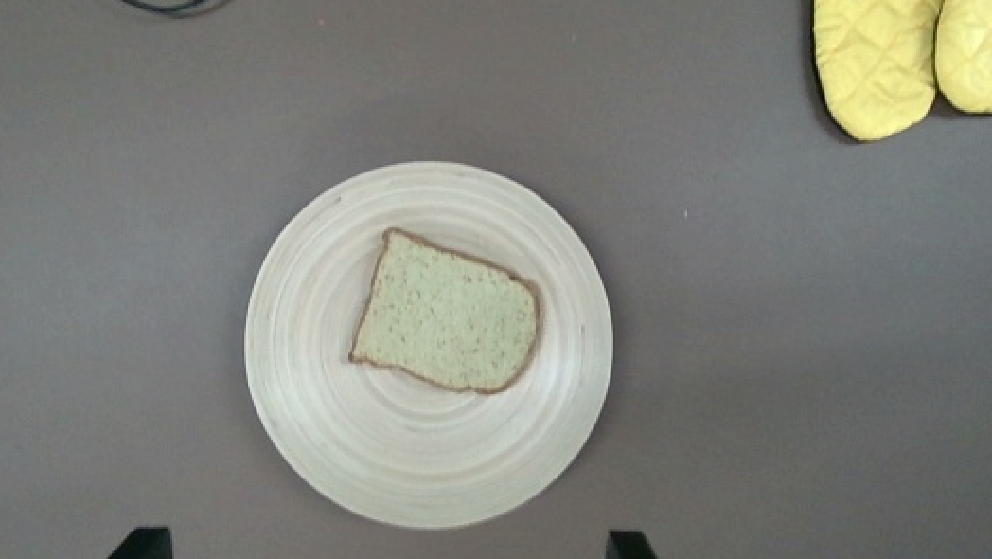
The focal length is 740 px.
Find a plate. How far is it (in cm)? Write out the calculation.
Location: (411, 453)
Endpoints: (245, 345), (612, 345)
Span in the image = 612 − 245 = 367 px
Physical span ≈ 30.6 cm
Depth = focal length × physical span / span in the image = 740 × 30.6 / 367 = 61.7 cm
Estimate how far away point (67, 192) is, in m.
0.638
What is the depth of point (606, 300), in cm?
60.3
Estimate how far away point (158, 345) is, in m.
0.642
